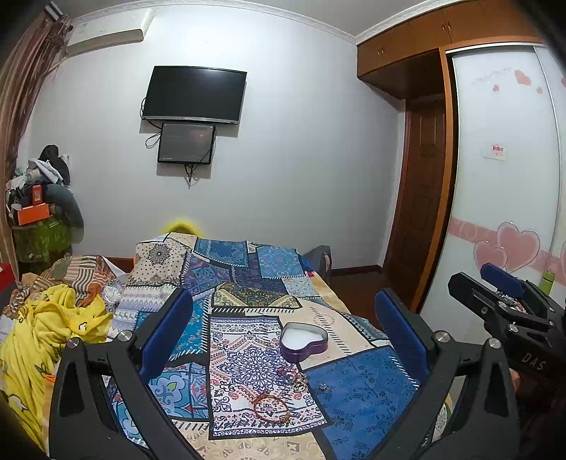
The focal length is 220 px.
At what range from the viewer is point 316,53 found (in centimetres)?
149.8

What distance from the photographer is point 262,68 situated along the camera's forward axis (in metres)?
1.404

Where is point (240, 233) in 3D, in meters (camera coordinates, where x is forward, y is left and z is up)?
(1.712, 0.339, -0.041)

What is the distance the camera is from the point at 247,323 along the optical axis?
0.480 meters

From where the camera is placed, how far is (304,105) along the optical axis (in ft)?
5.279

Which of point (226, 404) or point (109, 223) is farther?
point (109, 223)

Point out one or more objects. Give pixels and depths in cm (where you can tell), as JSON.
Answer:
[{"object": "patchwork bedspread", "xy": [357, 393], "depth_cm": 27.0}, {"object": "red-orange braided bracelet", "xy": [271, 407]}, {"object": "yellow garment", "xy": [53, 329]}, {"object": "small silver ring", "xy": [323, 387]}, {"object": "open purple heart-shaped tin", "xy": [303, 341], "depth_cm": 40.1}]

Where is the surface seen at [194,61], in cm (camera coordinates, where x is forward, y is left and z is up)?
(120.5, 68.9, 128.5)

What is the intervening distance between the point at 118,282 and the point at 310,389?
2.592ft

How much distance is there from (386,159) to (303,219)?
3.713ft

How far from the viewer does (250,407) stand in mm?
234

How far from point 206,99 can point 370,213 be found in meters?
1.841

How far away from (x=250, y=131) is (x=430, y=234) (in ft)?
5.933

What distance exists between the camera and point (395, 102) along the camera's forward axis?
191.1 centimetres

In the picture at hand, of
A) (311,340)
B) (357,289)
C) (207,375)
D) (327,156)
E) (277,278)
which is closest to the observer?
(207,375)

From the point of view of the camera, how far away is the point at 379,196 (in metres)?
2.125

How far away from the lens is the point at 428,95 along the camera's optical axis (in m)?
1.552

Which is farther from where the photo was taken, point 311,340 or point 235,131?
point 235,131
